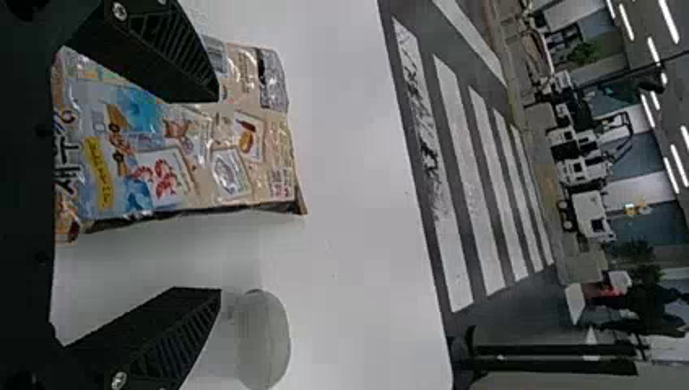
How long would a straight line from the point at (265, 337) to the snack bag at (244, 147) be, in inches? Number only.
6.0
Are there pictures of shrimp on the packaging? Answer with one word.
Yes
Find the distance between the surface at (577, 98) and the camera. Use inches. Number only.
324.8
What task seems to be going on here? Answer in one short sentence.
The gripper seems to be picking up or placing a snack bag on a white surface.
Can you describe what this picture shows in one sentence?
A black two-fingered gripper is over a white surface holding a shiny snack bag and a pale rounded object, with a striped grey-and-white area and an indoor space with white equipment in the background.
